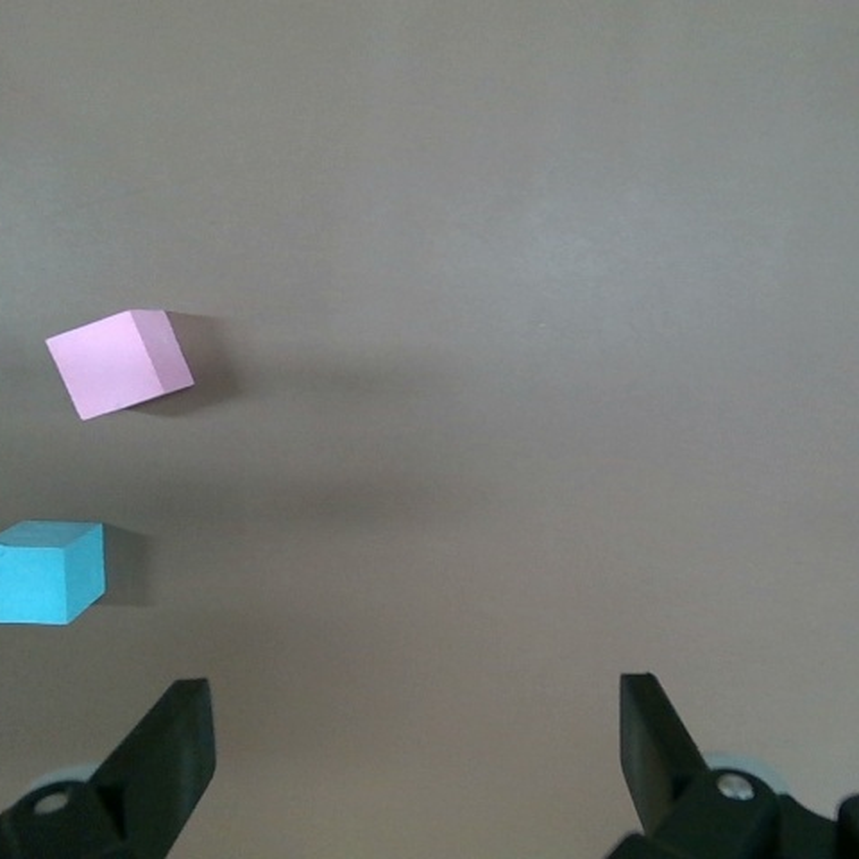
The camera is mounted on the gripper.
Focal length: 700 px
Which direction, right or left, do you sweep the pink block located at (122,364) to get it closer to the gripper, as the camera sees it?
right
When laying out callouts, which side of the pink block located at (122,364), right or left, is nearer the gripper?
right
